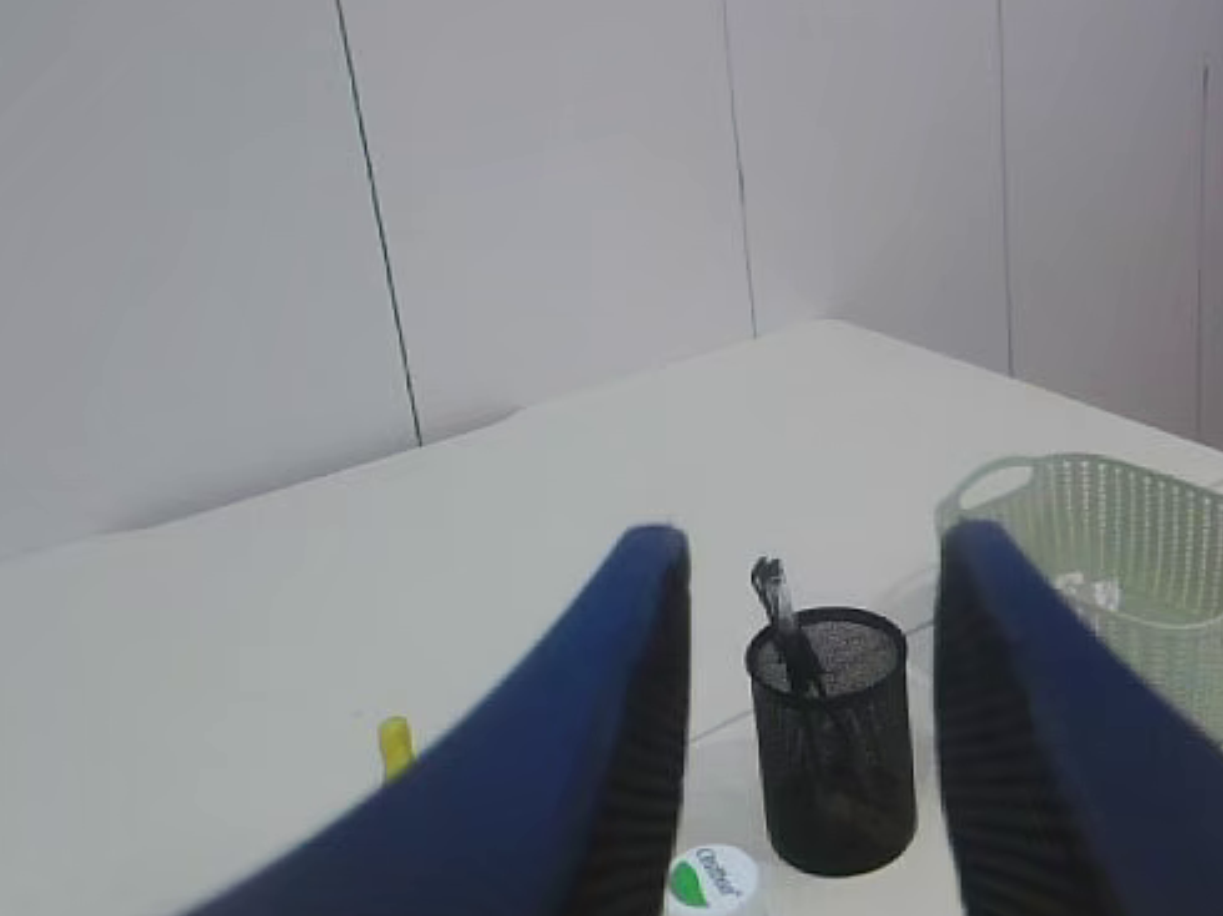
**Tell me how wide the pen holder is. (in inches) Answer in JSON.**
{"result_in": 3.0}

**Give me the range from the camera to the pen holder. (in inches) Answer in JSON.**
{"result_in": 23.5}

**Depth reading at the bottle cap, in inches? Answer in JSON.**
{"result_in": 14.7}

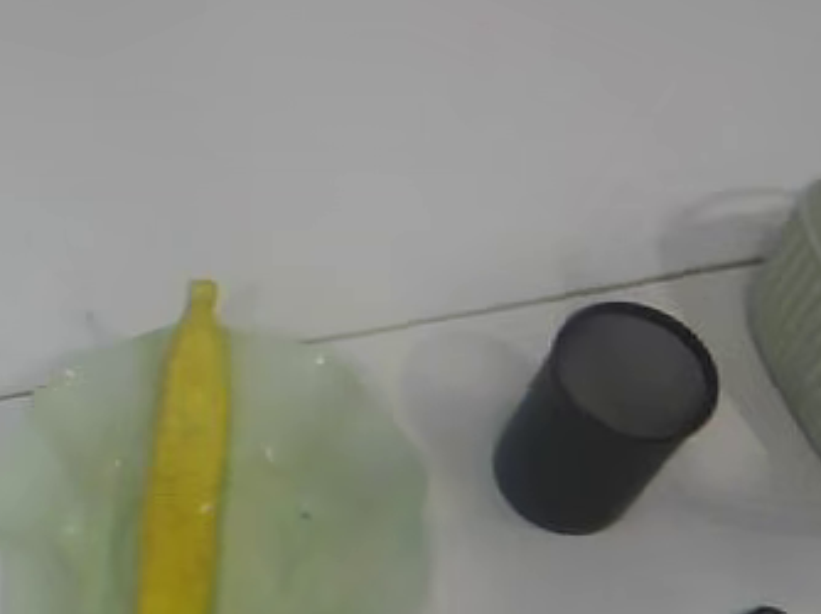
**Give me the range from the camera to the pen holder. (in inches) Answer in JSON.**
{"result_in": 22.0}

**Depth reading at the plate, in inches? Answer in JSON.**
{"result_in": 24.6}

